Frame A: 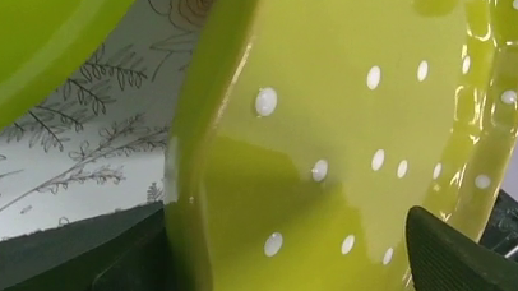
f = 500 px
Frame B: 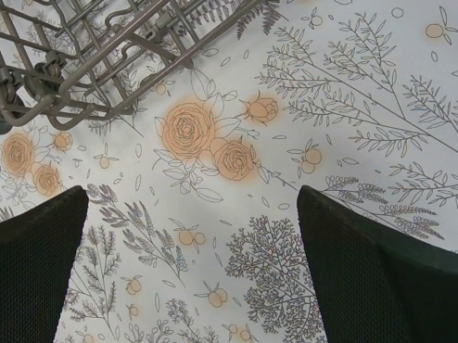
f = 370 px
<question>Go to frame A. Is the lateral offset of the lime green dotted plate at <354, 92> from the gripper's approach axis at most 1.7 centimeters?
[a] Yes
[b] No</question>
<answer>b</answer>
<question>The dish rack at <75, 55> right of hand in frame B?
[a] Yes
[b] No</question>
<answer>b</answer>
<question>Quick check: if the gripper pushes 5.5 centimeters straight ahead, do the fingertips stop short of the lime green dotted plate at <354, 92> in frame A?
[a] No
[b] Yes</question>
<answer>a</answer>
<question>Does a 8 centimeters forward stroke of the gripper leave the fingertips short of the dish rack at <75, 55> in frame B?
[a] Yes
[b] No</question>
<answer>a</answer>
